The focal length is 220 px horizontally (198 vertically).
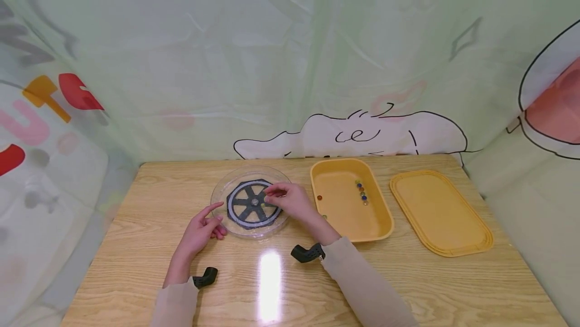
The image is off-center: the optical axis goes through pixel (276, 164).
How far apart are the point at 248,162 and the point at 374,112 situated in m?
0.395

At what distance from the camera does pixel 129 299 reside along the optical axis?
1.569 feet

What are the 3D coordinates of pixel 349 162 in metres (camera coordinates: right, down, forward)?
(0.206, -0.006, 0.614)

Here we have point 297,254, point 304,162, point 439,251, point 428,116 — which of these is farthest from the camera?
point 304,162

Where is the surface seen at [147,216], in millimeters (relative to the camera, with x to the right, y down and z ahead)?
(-360, 159, 604)

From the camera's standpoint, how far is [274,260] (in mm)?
510

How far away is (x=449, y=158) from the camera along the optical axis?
26.59 inches

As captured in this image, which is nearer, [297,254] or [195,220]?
[297,254]

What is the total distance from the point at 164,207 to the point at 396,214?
637 mm

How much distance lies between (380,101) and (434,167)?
14.00 inches

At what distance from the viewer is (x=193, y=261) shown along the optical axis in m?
0.520

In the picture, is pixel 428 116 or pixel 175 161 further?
pixel 175 161

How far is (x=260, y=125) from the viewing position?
566 mm

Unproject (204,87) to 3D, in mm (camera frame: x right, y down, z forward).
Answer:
(-151, -177, 455)

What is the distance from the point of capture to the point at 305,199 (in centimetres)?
45.7

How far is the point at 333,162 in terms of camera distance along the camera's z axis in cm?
62.1

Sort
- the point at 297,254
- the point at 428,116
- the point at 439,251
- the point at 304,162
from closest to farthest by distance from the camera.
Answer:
the point at 297,254 < the point at 439,251 < the point at 428,116 < the point at 304,162

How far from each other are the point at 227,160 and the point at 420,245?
58.6 centimetres

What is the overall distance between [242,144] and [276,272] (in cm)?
38.9

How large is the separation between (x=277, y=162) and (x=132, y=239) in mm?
463

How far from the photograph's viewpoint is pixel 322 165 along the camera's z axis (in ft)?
2.085

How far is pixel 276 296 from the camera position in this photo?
1.523 ft

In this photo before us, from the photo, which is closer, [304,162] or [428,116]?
[428,116]
